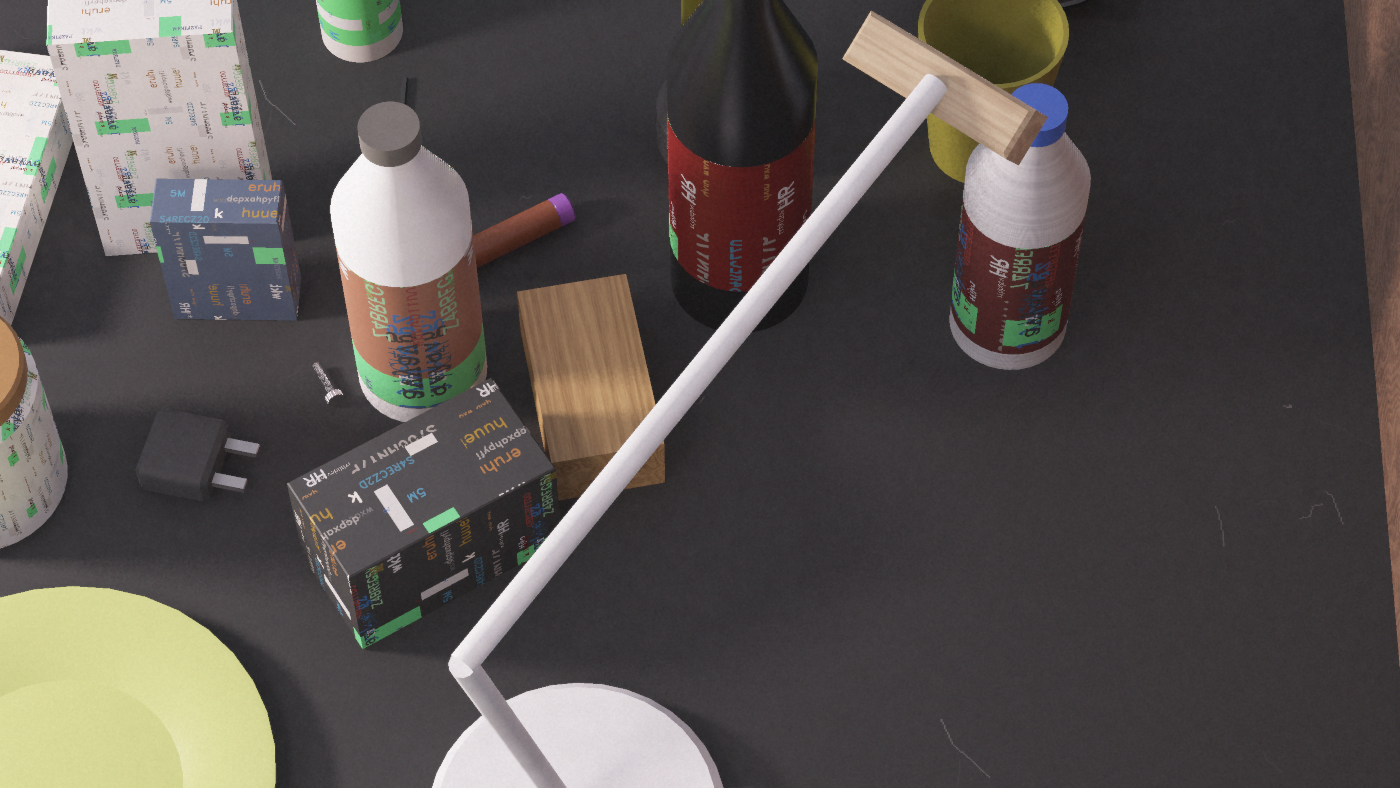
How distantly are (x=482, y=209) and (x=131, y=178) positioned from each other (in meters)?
0.20

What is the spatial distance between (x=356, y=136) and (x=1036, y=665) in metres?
0.50

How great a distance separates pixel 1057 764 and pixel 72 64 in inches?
24.01

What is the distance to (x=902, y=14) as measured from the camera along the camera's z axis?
6.016 feet

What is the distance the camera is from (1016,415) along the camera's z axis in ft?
5.53

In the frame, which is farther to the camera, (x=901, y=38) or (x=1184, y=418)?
(x=1184, y=418)

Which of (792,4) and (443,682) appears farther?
(792,4)

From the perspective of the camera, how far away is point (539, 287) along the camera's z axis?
5.677 feet

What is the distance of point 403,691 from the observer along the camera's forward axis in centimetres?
159.6

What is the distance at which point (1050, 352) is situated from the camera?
170.1 cm

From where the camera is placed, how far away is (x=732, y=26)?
5.013ft

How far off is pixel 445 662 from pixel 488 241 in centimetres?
25.2

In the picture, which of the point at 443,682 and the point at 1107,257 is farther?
the point at 1107,257

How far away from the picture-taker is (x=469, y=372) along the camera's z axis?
65.58 inches

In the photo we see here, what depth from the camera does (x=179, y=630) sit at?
1.60m

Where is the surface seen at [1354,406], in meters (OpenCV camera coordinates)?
(0.350, 0.007, 1.687)

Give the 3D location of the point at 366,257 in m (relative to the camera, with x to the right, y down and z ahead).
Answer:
(-0.165, -0.068, 1.559)

